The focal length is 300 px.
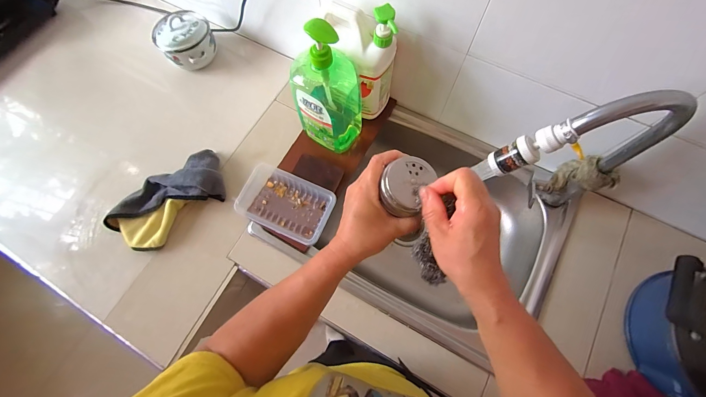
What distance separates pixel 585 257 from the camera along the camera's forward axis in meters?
0.614

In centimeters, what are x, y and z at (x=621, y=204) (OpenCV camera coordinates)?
(58.0, 1.3, 65.0)

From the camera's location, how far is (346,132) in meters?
0.618

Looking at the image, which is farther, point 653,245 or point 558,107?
point 653,245

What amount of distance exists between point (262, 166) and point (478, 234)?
0.505m

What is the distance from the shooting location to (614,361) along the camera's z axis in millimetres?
550

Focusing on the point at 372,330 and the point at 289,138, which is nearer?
the point at 372,330

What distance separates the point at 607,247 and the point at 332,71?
0.664 m

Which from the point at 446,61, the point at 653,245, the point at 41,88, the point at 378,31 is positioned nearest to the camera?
the point at 378,31

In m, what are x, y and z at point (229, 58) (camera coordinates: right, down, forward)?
(-0.329, -0.374, 0.806)

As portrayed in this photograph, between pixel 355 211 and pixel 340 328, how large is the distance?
0.364 metres

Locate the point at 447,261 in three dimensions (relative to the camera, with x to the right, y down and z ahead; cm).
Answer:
(8.4, 5.6, 26.9)

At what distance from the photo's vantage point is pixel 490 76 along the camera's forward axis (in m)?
0.544

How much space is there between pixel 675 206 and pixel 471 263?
0.659 m

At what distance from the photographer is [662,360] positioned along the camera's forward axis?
0.500 meters

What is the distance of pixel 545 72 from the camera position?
0.504m

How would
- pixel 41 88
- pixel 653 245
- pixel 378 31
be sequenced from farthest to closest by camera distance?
1. pixel 41 88
2. pixel 653 245
3. pixel 378 31

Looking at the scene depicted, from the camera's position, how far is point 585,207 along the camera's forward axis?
2.110 ft

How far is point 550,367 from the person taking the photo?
0.823ft

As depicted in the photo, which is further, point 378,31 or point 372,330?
point 372,330

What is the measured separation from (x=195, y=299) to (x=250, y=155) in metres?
0.335

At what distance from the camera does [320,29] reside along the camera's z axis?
1.389ft

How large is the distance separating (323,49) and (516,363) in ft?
1.507
